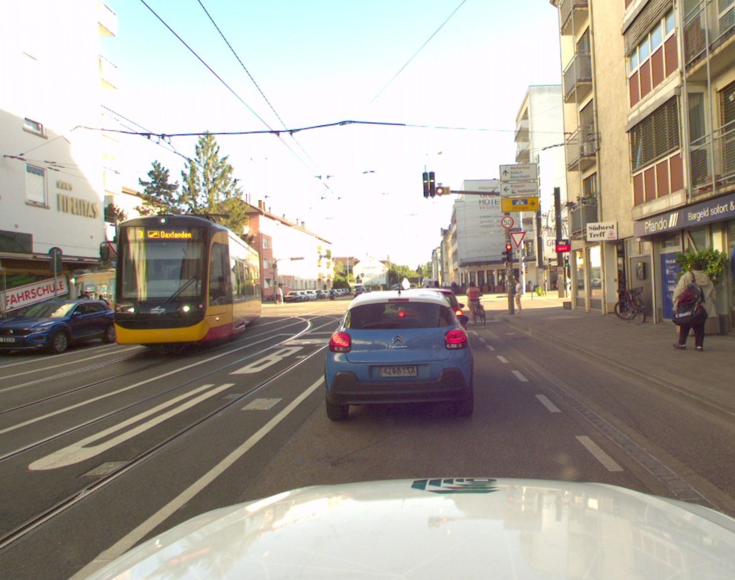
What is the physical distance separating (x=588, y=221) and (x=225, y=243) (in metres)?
12.3

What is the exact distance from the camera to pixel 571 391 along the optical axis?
23.0ft

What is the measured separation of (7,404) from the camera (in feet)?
27.9

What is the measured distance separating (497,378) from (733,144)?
20.9 ft

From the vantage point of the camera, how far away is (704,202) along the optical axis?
10.1m

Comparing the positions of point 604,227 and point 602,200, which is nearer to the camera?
point 604,227

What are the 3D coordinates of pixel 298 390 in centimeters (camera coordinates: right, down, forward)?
(-95, 148, 807)

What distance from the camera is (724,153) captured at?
1016cm

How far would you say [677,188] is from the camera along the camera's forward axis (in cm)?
1103

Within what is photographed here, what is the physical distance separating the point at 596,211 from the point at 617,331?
7117 millimetres

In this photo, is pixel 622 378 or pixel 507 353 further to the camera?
pixel 507 353

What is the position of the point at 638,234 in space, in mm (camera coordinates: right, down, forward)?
(7662, -1522, 13521)

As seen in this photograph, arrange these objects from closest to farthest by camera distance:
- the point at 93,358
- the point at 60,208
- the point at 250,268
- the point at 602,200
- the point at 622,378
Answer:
the point at 622,378, the point at 93,358, the point at 602,200, the point at 250,268, the point at 60,208

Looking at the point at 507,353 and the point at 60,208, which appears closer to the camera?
the point at 507,353

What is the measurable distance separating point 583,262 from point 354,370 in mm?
17105

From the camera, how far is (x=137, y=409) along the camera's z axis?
7.39 m

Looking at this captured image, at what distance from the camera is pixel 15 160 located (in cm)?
2138

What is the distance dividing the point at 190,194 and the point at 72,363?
54.3 meters

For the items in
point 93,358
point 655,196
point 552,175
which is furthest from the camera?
point 552,175

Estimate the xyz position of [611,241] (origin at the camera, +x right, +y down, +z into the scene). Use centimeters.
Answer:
(870, -169, 1719)

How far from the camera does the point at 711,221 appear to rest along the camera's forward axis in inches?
421

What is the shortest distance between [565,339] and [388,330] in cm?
752

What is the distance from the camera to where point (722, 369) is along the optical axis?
6794mm
